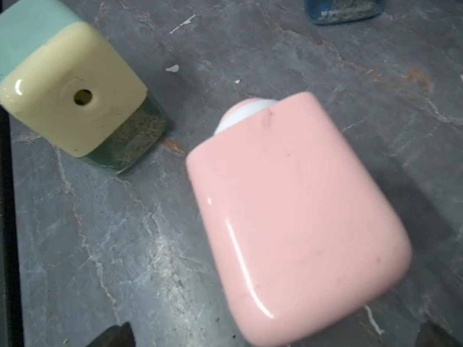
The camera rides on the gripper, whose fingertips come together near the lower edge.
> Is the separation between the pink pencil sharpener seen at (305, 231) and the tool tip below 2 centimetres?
No.
